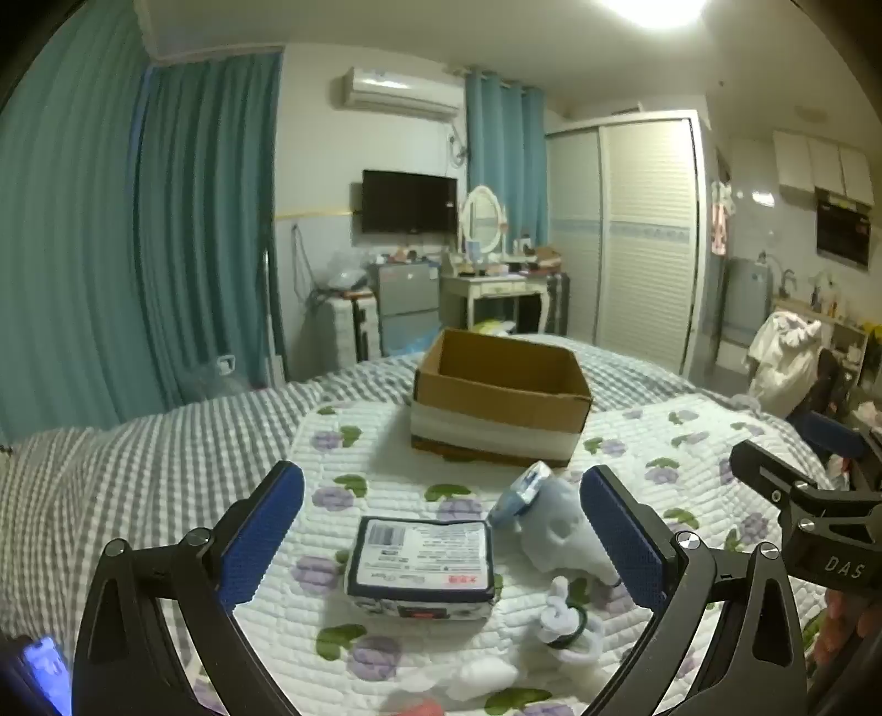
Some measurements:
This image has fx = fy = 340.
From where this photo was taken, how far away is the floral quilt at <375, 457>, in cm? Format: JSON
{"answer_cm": 40.7}

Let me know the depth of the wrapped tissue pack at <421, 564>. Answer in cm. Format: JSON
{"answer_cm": 22.6}

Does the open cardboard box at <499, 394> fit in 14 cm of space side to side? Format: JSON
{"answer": false}

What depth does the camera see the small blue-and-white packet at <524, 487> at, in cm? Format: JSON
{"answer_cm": 28.5}

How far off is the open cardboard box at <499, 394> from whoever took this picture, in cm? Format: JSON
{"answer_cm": 36.9}

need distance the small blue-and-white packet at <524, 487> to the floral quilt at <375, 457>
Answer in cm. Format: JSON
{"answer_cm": 19.7}

